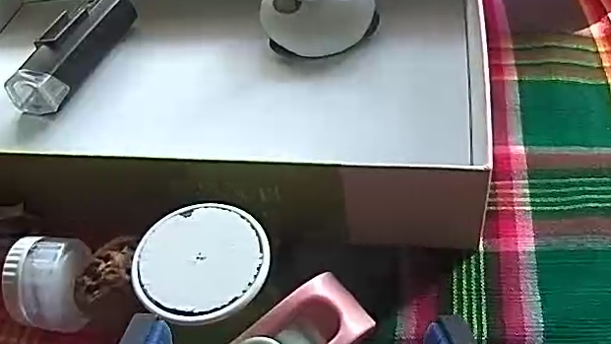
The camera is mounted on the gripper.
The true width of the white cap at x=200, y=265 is 3.4 centimetres.
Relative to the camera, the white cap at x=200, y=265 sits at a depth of 14.0 centimetres.
